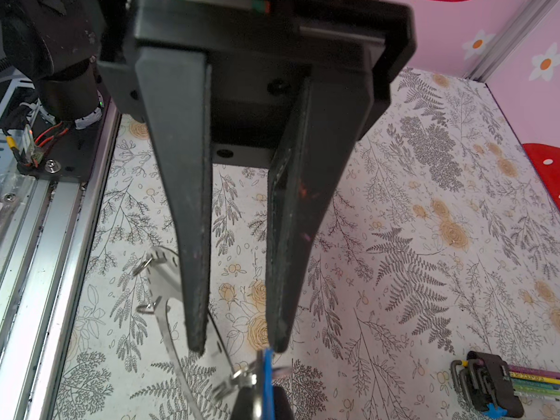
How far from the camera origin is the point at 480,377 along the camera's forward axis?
333mm

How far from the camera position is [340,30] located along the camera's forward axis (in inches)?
4.04

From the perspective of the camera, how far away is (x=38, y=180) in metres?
0.331

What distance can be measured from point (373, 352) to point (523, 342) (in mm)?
211

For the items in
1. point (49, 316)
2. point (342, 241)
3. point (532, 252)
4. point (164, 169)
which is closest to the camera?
point (164, 169)

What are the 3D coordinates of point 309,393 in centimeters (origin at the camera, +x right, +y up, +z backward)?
(2.8, -16.7, -29.6)

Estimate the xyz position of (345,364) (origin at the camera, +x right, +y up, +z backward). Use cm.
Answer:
(6.7, -15.1, -32.1)

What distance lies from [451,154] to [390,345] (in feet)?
1.176

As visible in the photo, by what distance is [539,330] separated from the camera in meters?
0.416

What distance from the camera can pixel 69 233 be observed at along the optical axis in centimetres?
31.5

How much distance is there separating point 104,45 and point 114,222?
0.270 metres

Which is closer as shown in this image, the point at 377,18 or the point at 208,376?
the point at 377,18

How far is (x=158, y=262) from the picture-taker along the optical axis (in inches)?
12.35

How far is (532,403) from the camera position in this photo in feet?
1.171

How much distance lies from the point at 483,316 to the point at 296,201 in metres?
0.419

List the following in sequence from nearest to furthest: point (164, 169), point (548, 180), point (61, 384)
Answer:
point (164, 169) < point (61, 384) < point (548, 180)

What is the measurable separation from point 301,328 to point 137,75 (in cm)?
29.5

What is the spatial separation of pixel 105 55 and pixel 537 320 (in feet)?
1.777

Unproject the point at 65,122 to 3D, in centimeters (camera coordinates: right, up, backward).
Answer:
(-25.4, 9.6, -35.9)

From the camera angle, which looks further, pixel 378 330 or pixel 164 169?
pixel 378 330

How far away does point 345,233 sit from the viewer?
41.0cm

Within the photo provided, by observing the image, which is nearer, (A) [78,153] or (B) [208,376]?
(B) [208,376]

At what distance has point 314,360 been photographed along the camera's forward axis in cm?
31.5
